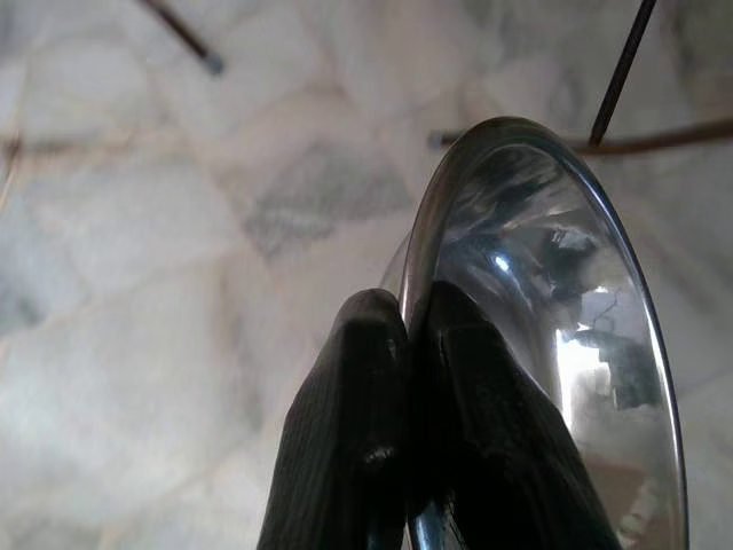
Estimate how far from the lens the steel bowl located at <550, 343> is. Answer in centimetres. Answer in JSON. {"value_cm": 20.4}
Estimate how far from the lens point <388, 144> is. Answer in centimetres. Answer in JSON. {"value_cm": 79.2}
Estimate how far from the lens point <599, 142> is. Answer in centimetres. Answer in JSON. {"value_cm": 66.1}
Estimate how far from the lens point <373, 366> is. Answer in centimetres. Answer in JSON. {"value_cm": 6.6}
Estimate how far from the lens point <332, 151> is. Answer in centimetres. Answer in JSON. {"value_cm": 77.8}
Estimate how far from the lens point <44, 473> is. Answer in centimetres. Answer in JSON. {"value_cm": 61.9}
